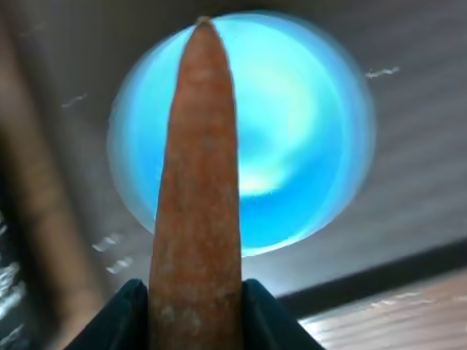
Check whether the pale blue bowl seen at (303,123) sits less than 6.5 centimetres away from the jaw tips. Return a boolean.
=> False
Where in the image do you see a carrot, and how far from the camera (in cm)?
=> (197,187), 8.8 centimetres
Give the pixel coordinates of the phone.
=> I don't see the phone anywhere in the frame.
